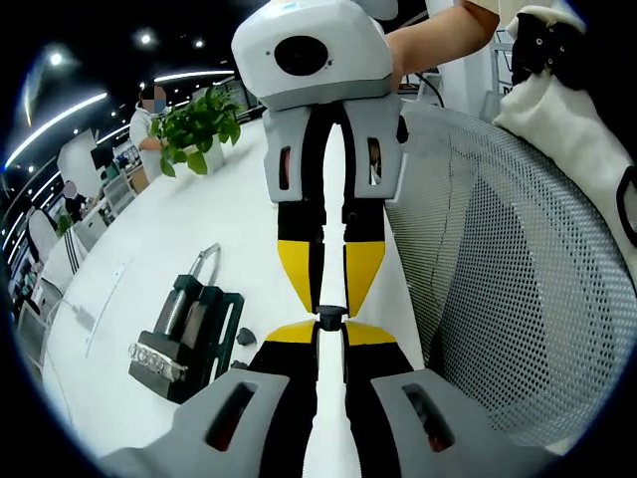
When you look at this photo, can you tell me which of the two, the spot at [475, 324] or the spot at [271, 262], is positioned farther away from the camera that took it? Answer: spot at [271, 262]
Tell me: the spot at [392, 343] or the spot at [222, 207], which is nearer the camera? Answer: spot at [392, 343]
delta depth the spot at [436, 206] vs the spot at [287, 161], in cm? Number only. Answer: 12.0
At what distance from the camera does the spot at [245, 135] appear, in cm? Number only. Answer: 113.7
